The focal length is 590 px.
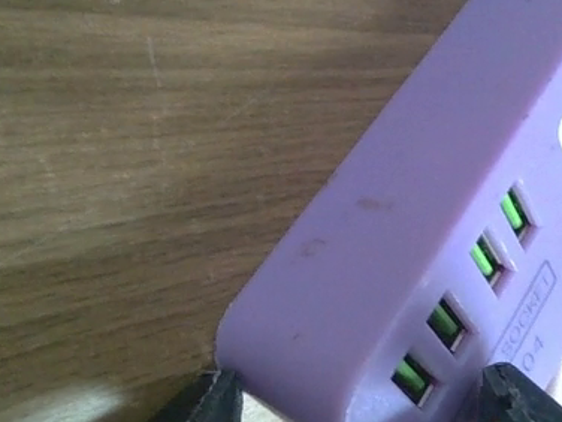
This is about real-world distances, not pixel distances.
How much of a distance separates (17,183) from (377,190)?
0.168ft

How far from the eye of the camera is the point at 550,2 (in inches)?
3.99

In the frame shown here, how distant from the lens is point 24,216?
0.079 m

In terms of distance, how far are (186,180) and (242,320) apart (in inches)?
0.90

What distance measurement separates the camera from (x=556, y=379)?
0.159m

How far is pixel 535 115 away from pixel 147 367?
0.072 meters

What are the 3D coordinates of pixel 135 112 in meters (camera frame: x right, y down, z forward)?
(-0.020, -0.014, 0.084)

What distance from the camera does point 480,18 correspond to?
0.108m

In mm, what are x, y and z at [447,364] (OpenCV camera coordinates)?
(25, 23, 87)

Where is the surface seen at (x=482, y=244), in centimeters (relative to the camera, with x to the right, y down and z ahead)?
(3.2, 0.5, 8.9)

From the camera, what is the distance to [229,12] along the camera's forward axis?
0.290 ft

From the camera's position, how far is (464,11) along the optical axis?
112 millimetres

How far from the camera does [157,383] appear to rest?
0.094 meters

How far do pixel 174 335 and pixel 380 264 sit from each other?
0.113 feet

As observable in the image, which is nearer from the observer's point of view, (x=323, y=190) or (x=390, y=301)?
(x=390, y=301)

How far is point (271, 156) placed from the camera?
9.8 centimetres

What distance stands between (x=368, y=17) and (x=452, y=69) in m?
0.018

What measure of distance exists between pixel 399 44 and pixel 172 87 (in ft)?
0.154

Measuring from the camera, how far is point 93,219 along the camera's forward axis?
0.274 feet
